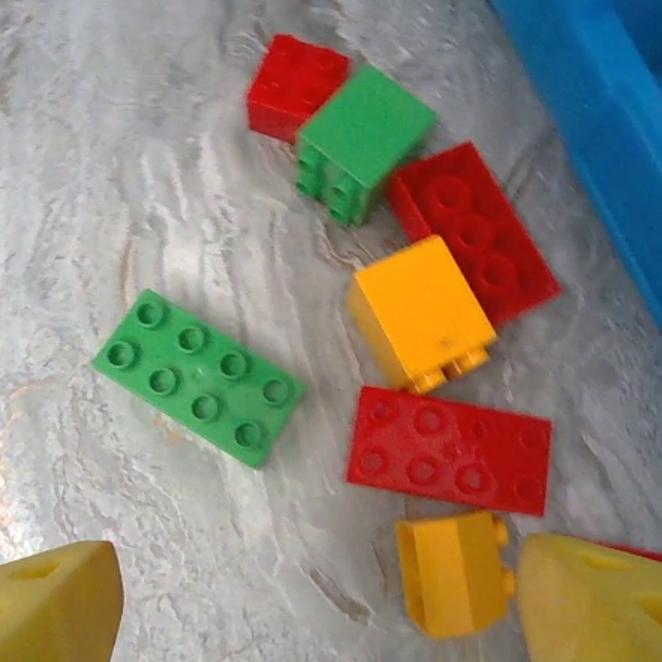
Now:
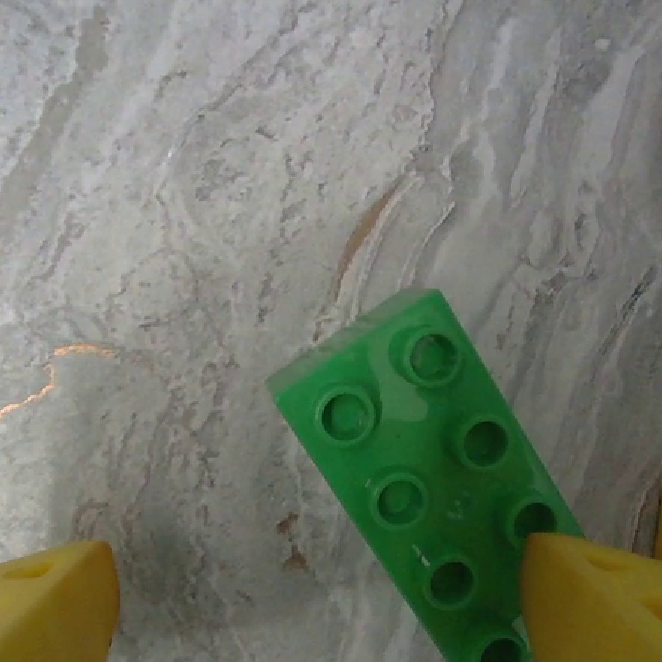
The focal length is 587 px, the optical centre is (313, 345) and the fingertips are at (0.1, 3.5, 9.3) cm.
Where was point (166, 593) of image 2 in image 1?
[115, 485]
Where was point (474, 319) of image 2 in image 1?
[197, 280]
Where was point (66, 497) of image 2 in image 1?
[44, 461]
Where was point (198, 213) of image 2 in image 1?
[46, 305]
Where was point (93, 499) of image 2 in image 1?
[57, 456]
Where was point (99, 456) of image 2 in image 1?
[51, 434]
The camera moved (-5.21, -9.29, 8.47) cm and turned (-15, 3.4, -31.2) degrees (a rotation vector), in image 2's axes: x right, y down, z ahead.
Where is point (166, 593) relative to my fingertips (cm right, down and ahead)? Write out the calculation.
Match in image 1: (115, 485)
Lens distortion: small
With the camera's turn undone = (115, 485) rotated by (15, -3.4, 31.2) degrees = (74, 204)
Disparity in y = 204 - 593 = -389 px
Pixels from centre = 204 - 345 = -141 px
Depth = (focal length * move down - pixels from centre * move ahead) / disparity = (587 * (-9.29) - (-141) * 8.47) / (-389) = (-5453.23 - (-1194.27)) / (-389) = -4258.96 / (-389) = 10.9 cm
Right of the camera = (x - centre x) * depth / focal length = (166 - 313) * 10.9 / 587 = -2.7 cm
Down from the camera = (y - centre y) * depth / focal length = (593 - 345) * 10.9 / 587 = 4.6 cm
Offset = (right, down, depth) - fingertips = (-2.7, 4.6, 10.9) - (0.1, 3.5, 9.3) = (-2.8, 1.1, 1.6) cm
Would closing now pinch that exact spot? maybe
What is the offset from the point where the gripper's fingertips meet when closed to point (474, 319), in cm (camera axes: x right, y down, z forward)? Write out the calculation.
Match in image 1: (197, 280)
Lens distortion: small
With the camera's turn undone = (197, 280) rotated by (15, -3.4, 31.2) degrees = (250, 55)
Disparity in y = 55 - 319 = -264 px
Pixels from centre = 55 - 345 = -290 px
Depth = (focal length * move down - pixels from centre * move ahead) / disparity = (587 * (-9.29) - (-290) * 8.47) / (-264) = (-5453.23 - (-2456.3)) / (-264) = -2996.93 / (-264) = 11.4 cm
Right of the camera = (x - centre x) * depth / focal length = (474 - 313) * 11.4 / 587 = 3.1 cm
Down from the camera = (y - centre y) * depth / focal length = (319 - 345) * 11.4 / 587 = -0.5 cm
Offset = (right, down, depth) - fingertips = (3.1, -0.5, 11.4) - (0.1, 3.5, 9.3) = (3.0, -4.0, 2.1) cm
Would closing now pinch that exact spot? no
